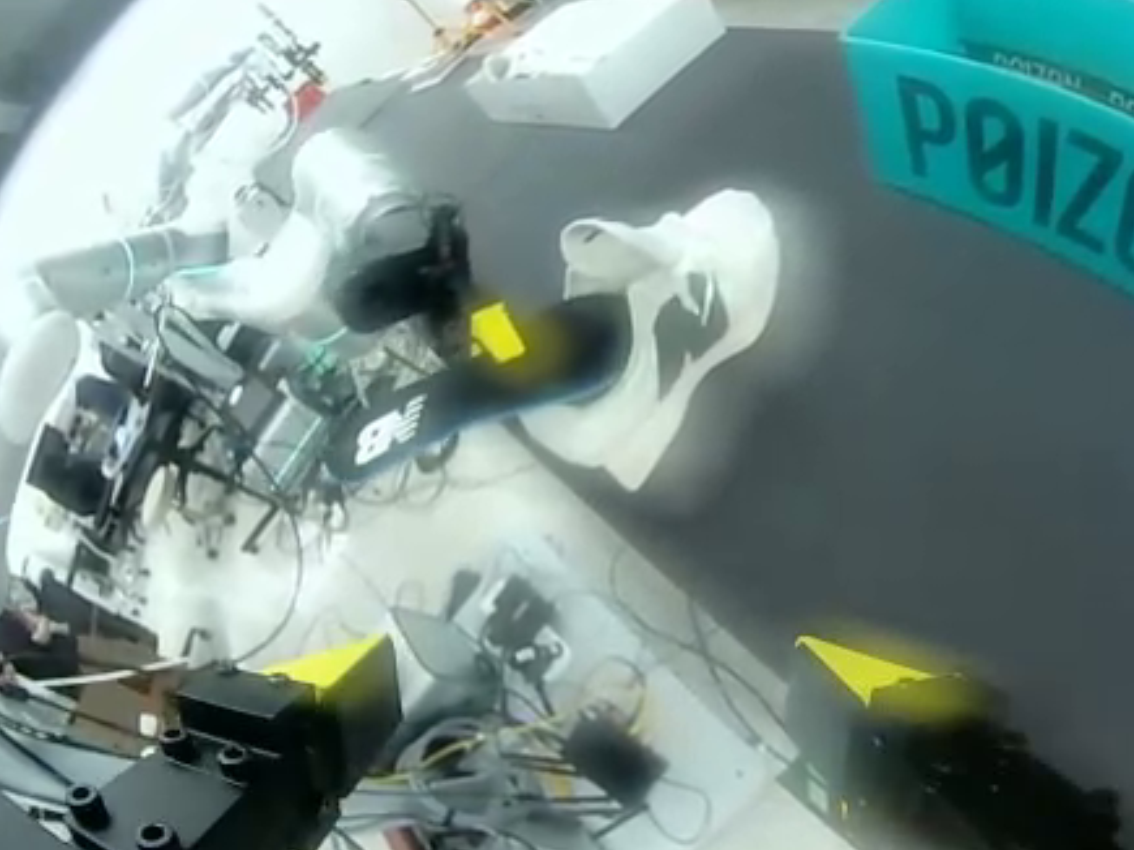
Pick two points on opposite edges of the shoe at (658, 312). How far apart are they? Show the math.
Real size: about 21.9 cm
Edge pixels: (623, 485), (679, 214)
Size in the image = sqrt((679 - 623)^2 + (485 - 214)^2) = 277 px
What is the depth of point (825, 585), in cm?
33.1
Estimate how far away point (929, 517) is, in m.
0.311
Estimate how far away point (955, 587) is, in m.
0.285
